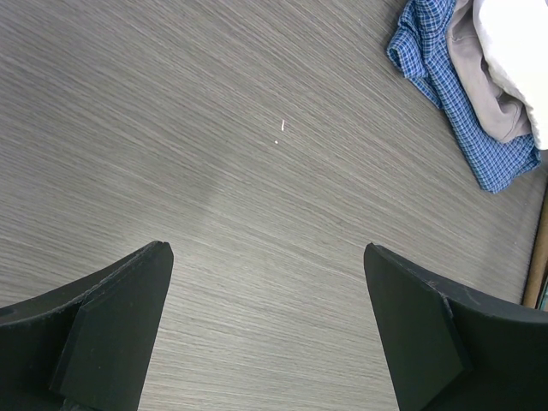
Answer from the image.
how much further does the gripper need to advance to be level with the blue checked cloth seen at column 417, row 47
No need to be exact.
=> 28 cm
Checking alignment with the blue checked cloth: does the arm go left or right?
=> right
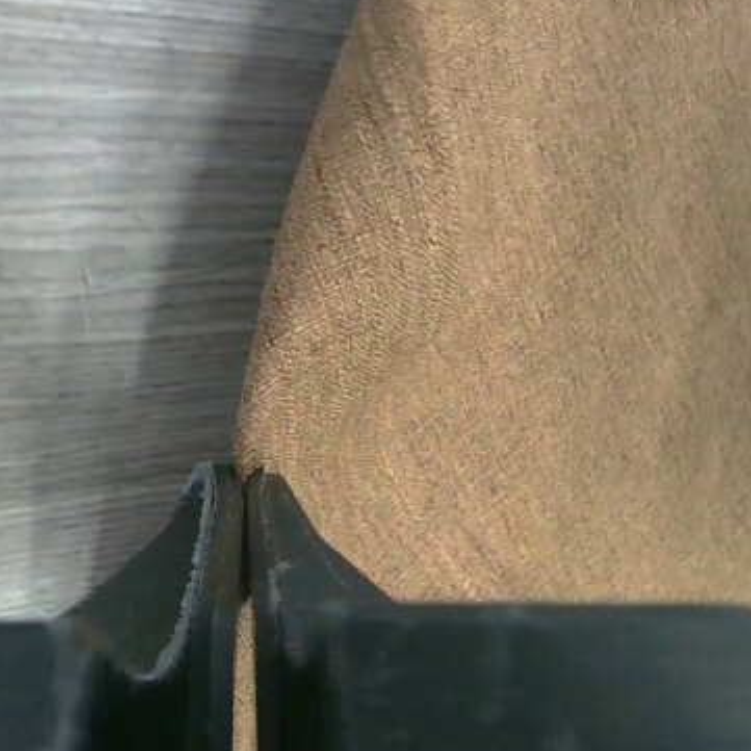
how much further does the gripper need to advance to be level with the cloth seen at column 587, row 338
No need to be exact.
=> 8 cm
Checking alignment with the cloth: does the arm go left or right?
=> right
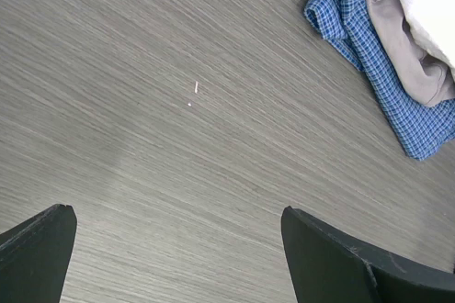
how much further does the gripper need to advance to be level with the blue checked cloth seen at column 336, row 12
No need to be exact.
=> 28 cm
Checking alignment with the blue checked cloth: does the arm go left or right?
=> right
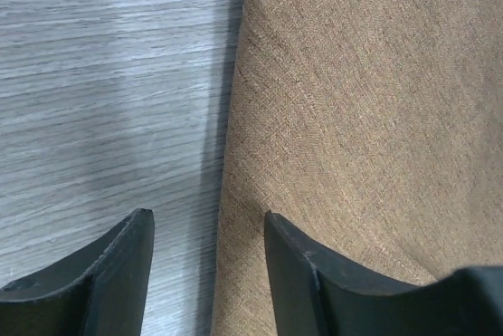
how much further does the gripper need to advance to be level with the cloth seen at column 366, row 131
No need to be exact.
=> 6 cm
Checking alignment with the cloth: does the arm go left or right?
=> right
